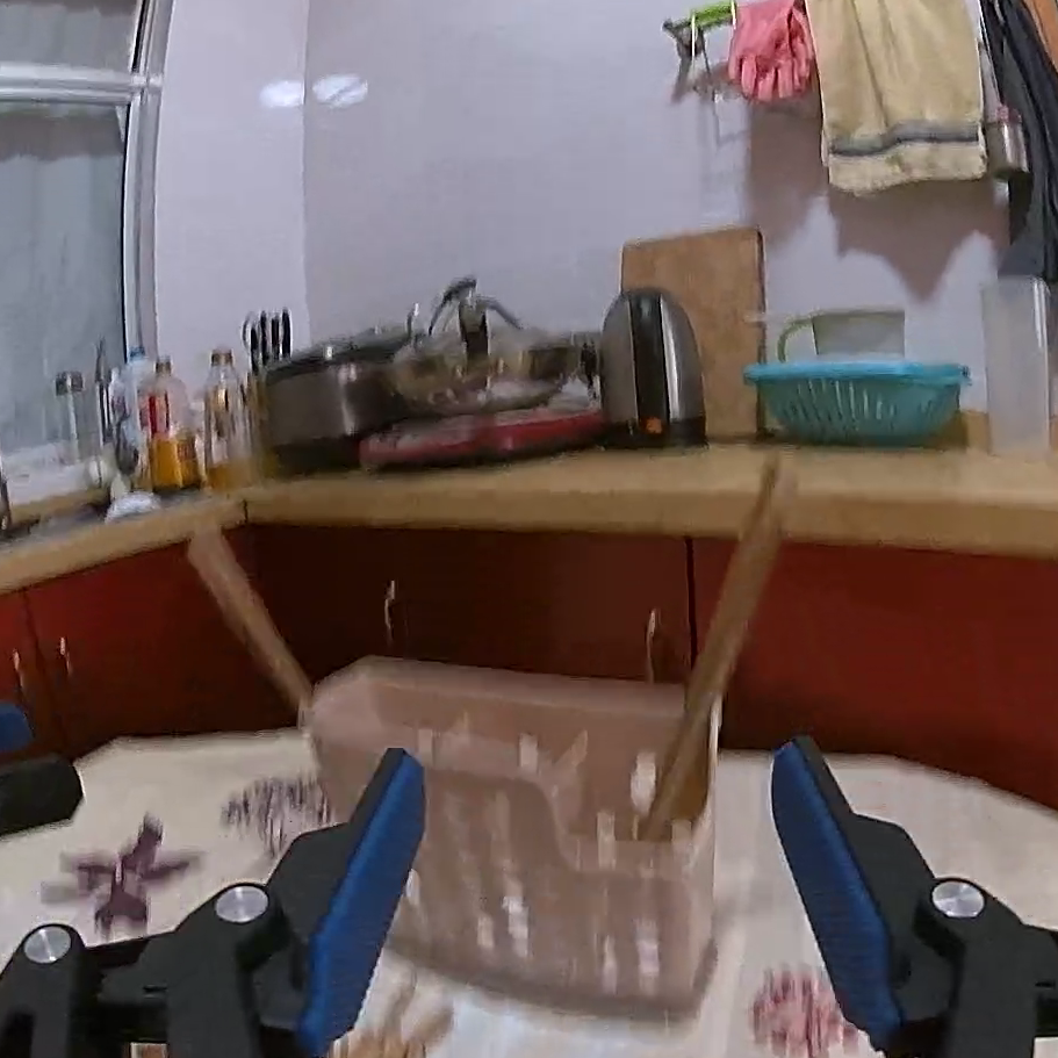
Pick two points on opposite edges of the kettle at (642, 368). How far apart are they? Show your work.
Physical span ≈ 13.4 cm
Opposite edges: (601, 372), (700, 364)
Apparent span = √((700 − 601)² + (372 − 364)²) = 99 px
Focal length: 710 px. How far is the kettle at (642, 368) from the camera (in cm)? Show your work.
Distance from the camera = focal length × physical span / apparent span = 710 × 13.4 / 99 = 96.1 cm
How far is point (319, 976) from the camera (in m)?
0.064
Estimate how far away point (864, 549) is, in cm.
53.6
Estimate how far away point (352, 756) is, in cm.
28.8
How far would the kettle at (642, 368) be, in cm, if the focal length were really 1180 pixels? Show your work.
Distance from the camera = focal length × physical span / apparent span = 1180 × 13.4 / 99 = 159.7 cm
